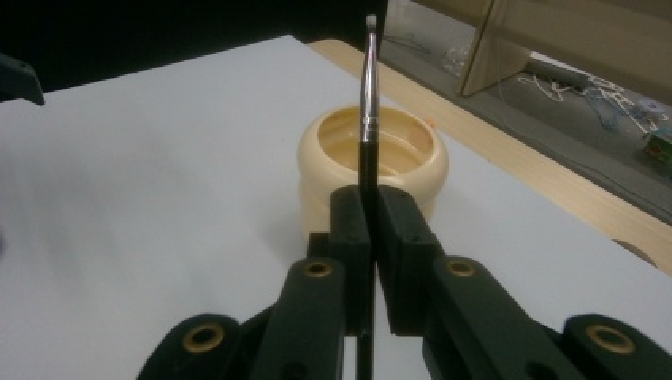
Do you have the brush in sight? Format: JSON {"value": true}
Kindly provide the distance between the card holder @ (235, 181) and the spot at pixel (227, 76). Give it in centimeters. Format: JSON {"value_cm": null}
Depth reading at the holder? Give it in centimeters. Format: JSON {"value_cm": 9.9}
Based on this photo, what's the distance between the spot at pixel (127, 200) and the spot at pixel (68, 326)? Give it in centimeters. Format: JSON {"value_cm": 11.6}
